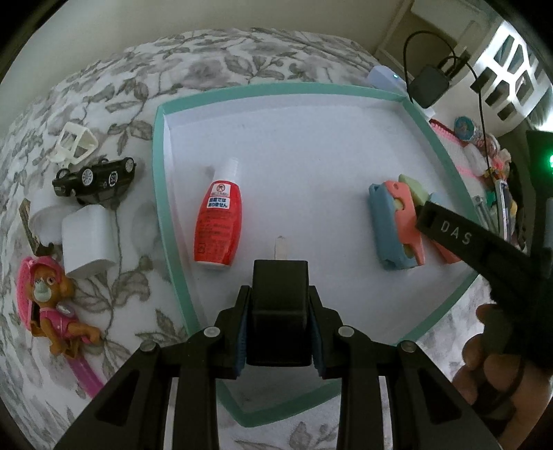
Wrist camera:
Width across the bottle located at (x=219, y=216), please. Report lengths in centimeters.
2.6 centimeters

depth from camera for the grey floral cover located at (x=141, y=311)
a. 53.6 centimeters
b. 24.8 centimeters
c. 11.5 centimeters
c

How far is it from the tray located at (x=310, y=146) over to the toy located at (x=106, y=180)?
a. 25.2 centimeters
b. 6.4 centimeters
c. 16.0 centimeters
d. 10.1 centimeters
c

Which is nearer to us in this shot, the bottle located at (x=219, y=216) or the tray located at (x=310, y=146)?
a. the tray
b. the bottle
b

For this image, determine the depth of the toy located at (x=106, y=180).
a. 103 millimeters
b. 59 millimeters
a

